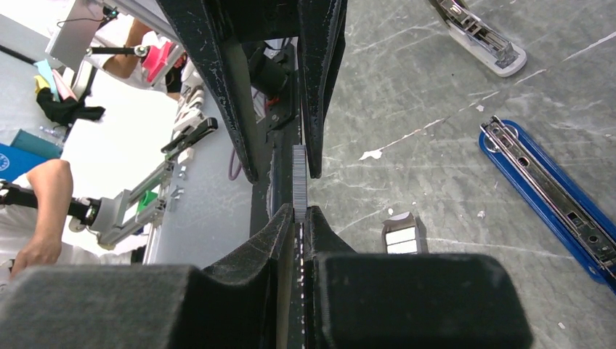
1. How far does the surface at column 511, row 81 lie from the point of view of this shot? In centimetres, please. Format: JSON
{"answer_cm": 31.0}
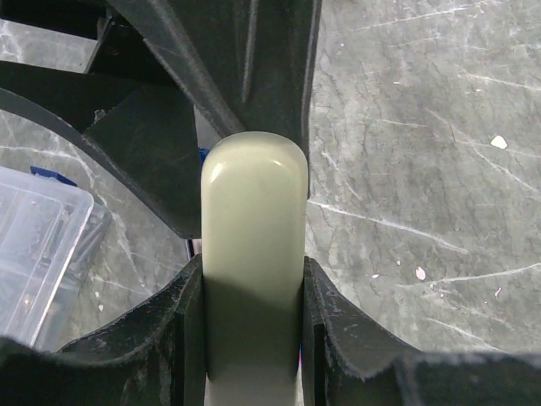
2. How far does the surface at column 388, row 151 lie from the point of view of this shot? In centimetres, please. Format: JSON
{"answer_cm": 30.8}
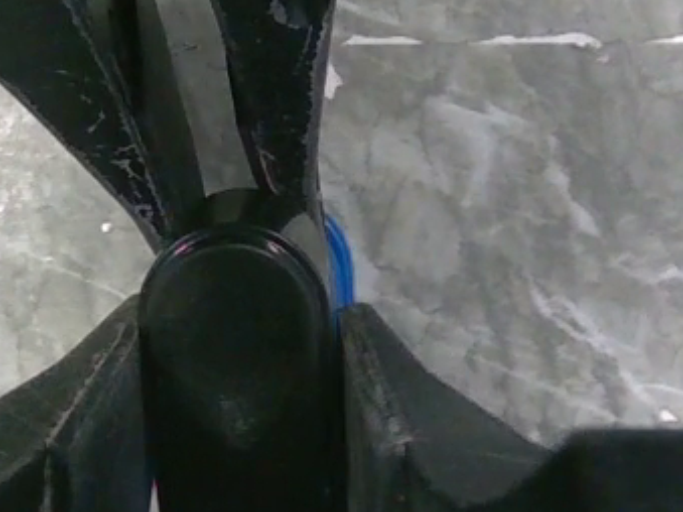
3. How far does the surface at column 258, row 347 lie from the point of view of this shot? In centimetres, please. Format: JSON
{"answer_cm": 12.2}
